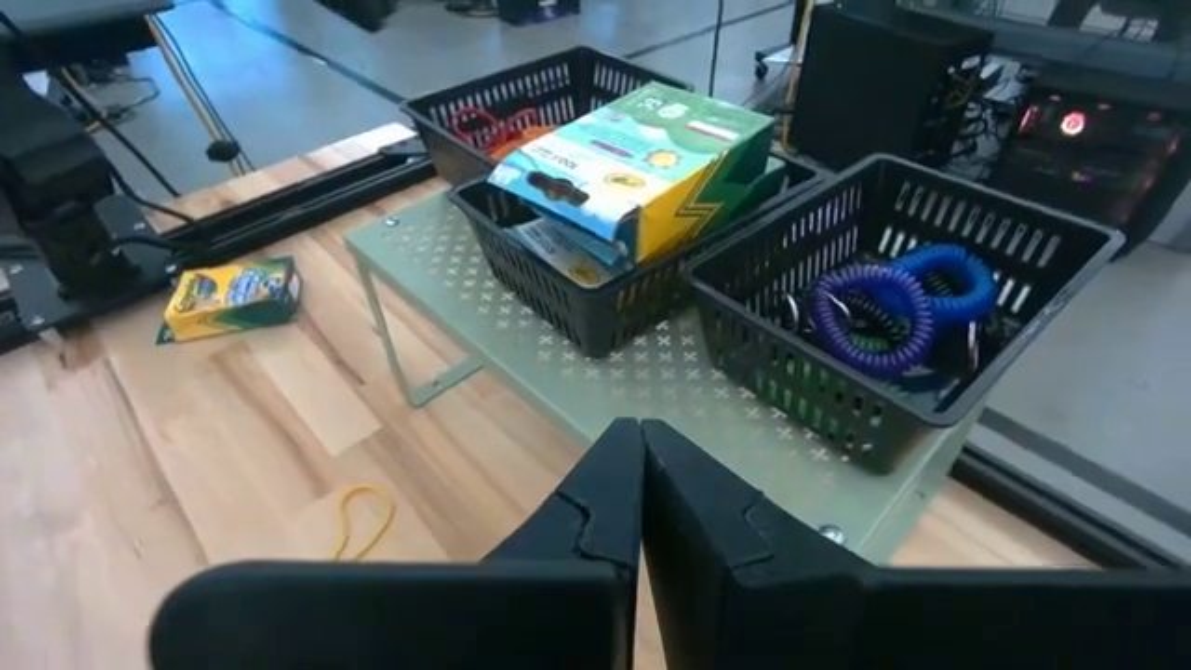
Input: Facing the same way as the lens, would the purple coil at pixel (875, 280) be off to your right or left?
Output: right
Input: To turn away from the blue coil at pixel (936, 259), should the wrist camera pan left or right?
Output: left
